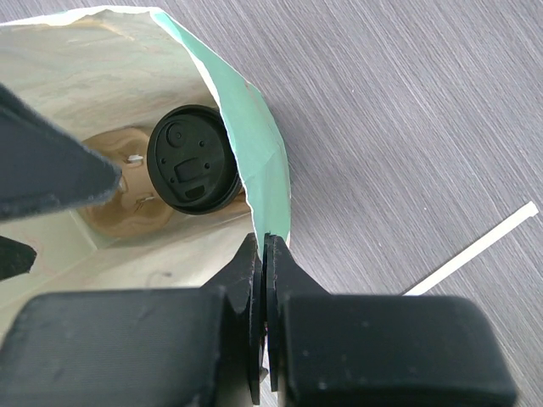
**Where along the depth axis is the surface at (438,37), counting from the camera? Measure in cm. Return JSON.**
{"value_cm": 36.4}

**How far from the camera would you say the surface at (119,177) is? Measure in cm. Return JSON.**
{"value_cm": 10.5}

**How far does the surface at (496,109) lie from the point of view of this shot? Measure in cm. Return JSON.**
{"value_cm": 36.1}

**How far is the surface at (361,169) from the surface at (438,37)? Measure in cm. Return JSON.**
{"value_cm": 16.8}

